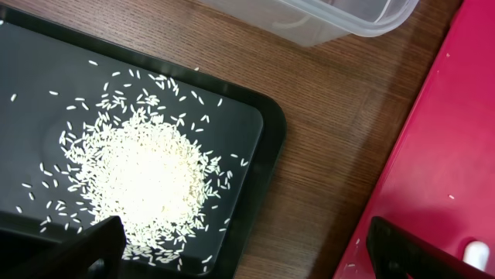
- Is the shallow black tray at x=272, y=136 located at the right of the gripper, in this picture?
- Yes.
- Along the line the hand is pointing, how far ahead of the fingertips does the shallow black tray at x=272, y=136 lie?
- 0.123 metres along the approach axis.
